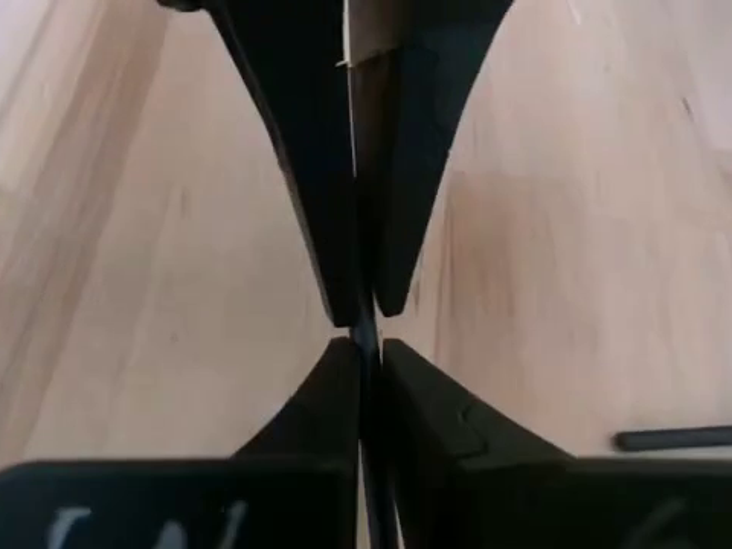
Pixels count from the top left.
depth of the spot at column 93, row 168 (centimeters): 15.1
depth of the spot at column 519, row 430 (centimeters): 6.7
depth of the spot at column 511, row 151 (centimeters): 16.6
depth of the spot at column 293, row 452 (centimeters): 6.0
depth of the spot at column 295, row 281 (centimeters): 14.1
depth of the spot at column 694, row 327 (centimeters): 14.5
